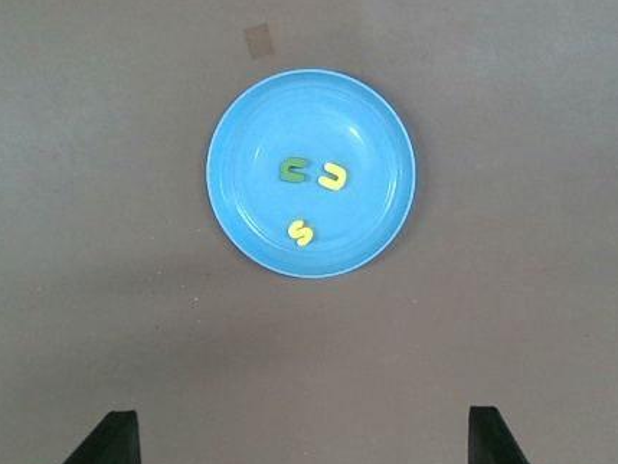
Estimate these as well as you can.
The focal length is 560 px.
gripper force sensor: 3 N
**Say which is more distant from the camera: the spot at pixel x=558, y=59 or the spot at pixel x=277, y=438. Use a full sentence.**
Of the spot at pixel x=558, y=59 and the spot at pixel x=277, y=438, the one farther from the camera is the spot at pixel x=277, y=438.

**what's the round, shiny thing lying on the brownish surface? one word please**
plate

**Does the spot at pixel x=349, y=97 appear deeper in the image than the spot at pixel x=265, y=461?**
no

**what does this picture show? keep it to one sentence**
it's a view from above of a blue plate holding a few small green and yellow letter shapes, with two dark gripper tips at the bottom edge.

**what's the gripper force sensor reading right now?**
3 newtons

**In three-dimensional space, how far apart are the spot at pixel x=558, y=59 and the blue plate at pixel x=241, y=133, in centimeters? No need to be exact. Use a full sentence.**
distance from the spot at pixel x=558, y=59 to the blue plate at pixel x=241, y=133 is roughly 31 centimeters

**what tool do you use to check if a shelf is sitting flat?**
a spirit level

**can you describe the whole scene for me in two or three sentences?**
a round blue plate sits on a plain grey-brown surface with three small letter-shaped pieces on it, one green and two yellow. there's a small brown patch on the surface just above the plate. the dark tips of a gripper poke in at the bottom left and bottom right.

